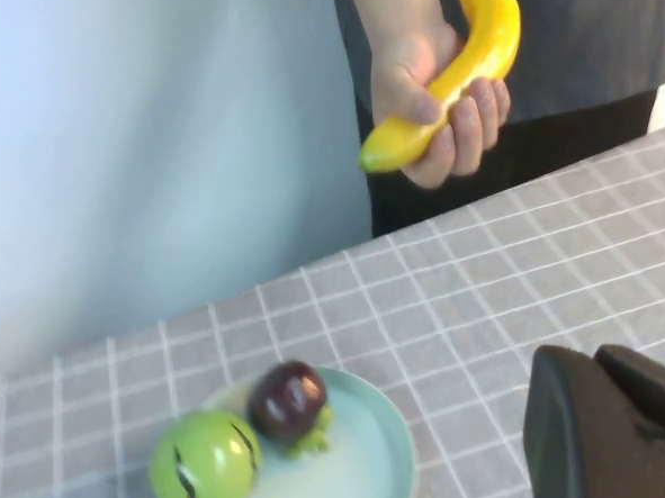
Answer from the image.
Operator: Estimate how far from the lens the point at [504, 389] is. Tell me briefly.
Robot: Measured from the camera, the point at [504, 389] is 55.6 cm away.
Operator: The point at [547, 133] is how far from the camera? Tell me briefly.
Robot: The point at [547, 133] appears at a camera distance of 80.3 cm.
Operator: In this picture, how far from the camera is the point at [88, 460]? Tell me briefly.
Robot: The point at [88, 460] is at a depth of 53.4 cm.
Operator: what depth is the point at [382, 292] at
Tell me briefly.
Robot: From where the picture was taken, the point at [382, 292] is about 64.5 cm away.
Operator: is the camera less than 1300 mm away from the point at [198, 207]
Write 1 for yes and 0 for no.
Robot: 1
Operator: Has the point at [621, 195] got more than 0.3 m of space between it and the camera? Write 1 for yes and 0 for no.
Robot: 1
